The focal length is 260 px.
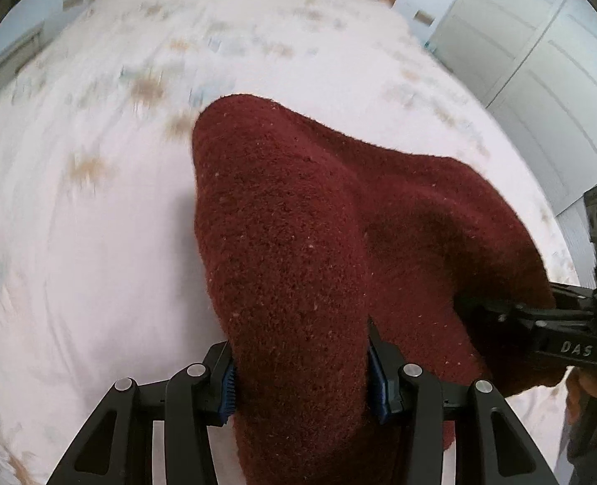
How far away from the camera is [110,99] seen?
0.818 feet

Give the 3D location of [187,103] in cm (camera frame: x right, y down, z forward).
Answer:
(-14.3, -18.1, 27.3)

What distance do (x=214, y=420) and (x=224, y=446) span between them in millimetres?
124

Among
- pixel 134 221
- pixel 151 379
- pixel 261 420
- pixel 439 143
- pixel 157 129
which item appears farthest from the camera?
pixel 439 143

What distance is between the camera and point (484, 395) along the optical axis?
53mm

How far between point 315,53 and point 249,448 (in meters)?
0.61

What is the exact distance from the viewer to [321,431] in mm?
68

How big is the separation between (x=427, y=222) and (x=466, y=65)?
1.99 metres

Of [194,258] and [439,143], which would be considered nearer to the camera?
[194,258]

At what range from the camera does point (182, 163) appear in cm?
22.9

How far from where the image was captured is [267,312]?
0.08 meters

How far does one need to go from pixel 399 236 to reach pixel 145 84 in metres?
0.40

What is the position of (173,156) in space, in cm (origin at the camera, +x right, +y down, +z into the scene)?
(-12.8, -8.9, 23.0)

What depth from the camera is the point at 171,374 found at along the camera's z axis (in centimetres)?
15.1

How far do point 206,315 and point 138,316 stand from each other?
56 mm

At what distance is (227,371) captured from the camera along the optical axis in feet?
0.26

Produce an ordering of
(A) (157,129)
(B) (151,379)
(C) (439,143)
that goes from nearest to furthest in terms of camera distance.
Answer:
(B) (151,379) < (A) (157,129) < (C) (439,143)

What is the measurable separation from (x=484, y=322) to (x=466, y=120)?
2.025 ft

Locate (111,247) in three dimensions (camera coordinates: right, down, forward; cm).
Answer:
(-15.9, 0.3, 17.6)

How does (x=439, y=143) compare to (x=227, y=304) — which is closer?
(x=227, y=304)

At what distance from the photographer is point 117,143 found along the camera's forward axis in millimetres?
220

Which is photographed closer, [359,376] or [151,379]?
[359,376]

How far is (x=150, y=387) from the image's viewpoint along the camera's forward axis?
0.212 ft
